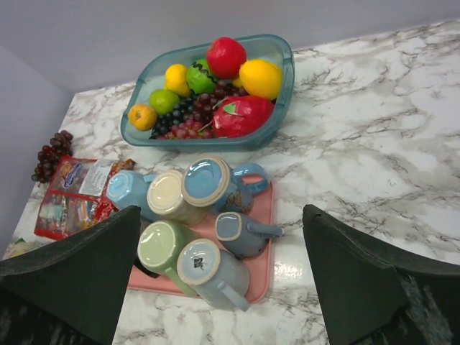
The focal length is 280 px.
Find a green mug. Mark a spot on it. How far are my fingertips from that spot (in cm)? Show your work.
Where the fingertips would meet: at (220, 211), depth: about 14.9 cm
Green mug: at (163, 238), depth: about 44.2 cm
Forward = object depth - fingertip depth = 44.2 - 14.9 = 29.3 cm
Right of the fingertips: about -10.1 cm
Down from the fingertips: about 8.2 cm
Total distance = sqrt(forward^2 + right^2 + down^2) = sqrt(29.3^2 + (-10.1)^2 + 8.2^2) = 32.1 cm
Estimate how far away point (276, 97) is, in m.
0.524
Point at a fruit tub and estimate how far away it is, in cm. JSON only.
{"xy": [272, 48], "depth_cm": 54.6}
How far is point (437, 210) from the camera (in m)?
0.393
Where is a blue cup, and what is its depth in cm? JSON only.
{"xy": [214, 186], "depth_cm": 41.4}
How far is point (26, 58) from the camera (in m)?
0.804
